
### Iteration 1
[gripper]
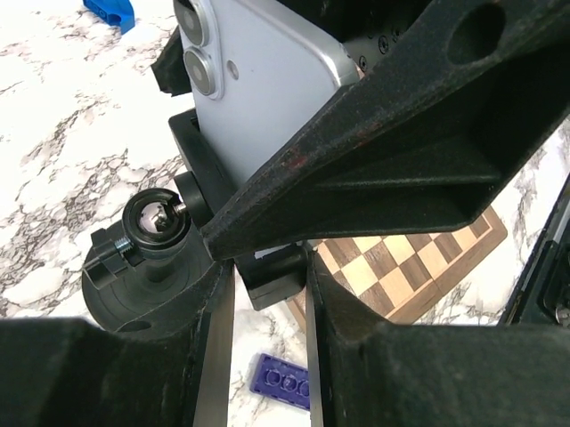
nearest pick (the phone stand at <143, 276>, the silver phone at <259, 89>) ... silver phone
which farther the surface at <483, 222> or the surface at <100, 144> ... surface at <483, 222>

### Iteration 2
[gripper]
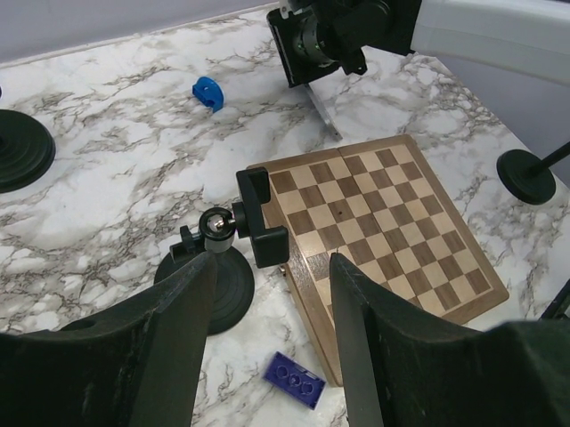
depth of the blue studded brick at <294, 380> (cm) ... 37.4
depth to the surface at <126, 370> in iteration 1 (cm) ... 4.5
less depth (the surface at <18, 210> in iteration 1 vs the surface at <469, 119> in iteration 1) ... surface at <469, 119> in iteration 1
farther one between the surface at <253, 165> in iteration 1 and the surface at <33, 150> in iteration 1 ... surface at <33, 150> in iteration 1
